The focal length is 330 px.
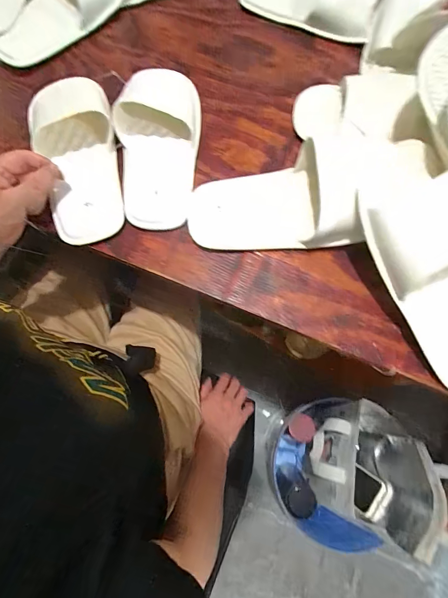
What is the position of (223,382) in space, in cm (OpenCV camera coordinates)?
(0.0, 15.0, 58.6)

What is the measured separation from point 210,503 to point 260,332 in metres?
0.589

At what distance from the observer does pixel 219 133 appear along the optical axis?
17.06 inches

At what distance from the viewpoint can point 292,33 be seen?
488 millimetres

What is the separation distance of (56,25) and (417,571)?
4.478 ft

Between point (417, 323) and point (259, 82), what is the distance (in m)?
0.378

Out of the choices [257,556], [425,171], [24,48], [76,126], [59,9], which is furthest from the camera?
[257,556]

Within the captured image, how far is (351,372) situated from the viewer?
895 mm

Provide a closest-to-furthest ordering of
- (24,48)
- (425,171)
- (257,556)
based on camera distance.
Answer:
(425,171) < (24,48) < (257,556)

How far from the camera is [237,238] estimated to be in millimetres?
377

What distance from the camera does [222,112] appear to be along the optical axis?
17.47 inches

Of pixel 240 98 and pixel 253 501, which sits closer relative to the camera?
pixel 240 98

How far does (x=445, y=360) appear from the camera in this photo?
1.087 ft

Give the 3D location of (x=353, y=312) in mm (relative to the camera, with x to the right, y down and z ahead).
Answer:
(141, 14, 359)

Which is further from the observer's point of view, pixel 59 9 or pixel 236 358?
pixel 236 358

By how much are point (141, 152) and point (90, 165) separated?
0.217 ft

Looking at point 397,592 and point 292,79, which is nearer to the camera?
point 292,79

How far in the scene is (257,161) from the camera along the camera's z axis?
16.29 inches

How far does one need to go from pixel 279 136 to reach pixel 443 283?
0.265 metres

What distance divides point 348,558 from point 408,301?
875 millimetres

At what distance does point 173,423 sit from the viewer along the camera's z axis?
43.9 cm

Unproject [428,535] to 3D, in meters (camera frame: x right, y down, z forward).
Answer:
(0.341, 0.395, 0.548)

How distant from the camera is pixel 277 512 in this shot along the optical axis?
34.14 inches
